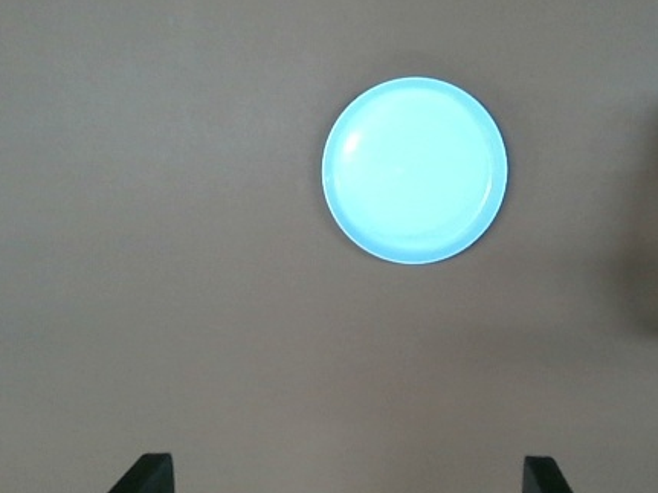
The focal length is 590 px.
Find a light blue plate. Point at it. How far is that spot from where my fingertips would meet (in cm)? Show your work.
Where the fingertips would meet: pixel (347, 489), depth ~ 16.4 cm
Light blue plate: pixel (416, 168), depth ~ 60.7 cm
Forward = object depth - fingertip depth = 60.7 - 16.4 = 44.3 cm
Right of the fingertips ~ 4.2 cm
Down from the fingertips ~ -16.2 cm
Total distance = sqrt(forward**2 + right**2 + down**2) = sqrt(44.3**2 + 4.2**2 + (-16.2)**2) = 47.4 cm
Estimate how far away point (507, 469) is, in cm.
66.2
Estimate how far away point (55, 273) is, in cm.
64.2
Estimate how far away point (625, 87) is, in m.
0.595
